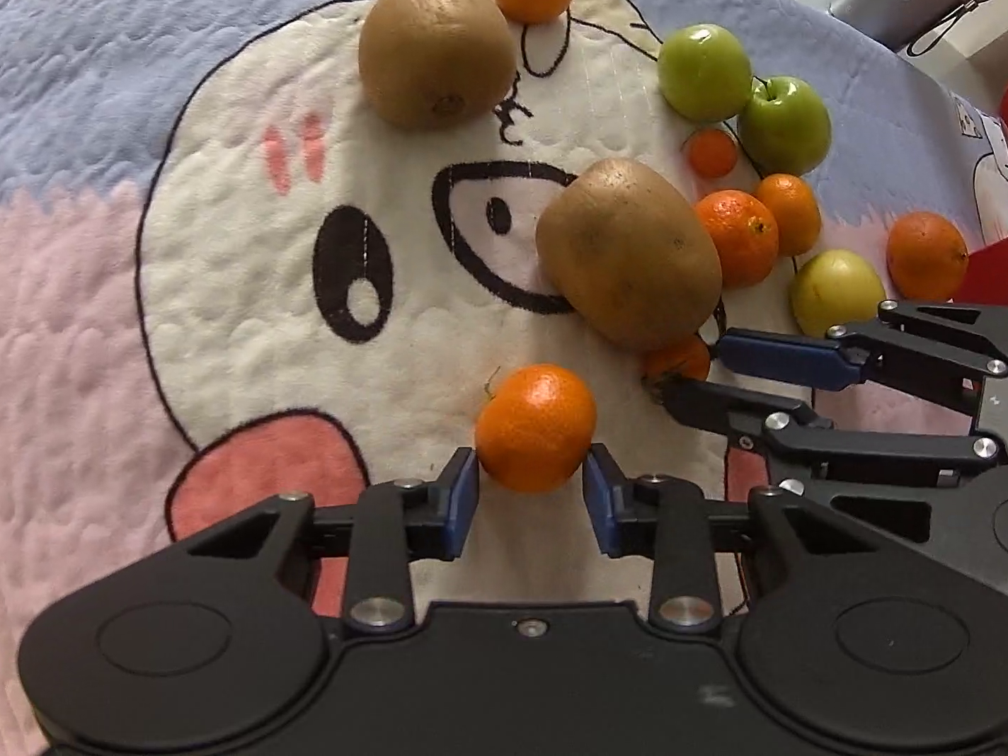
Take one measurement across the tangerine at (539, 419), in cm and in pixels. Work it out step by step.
True size ~ 3.8 cm
Edge pixels: (505, 488), (565, 369)
Size in the image = sqrt((565 - 505)**2 + (488 - 369)**2) = 133 px
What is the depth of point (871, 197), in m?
0.276
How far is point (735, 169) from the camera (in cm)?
23.5
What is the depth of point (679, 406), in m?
0.171
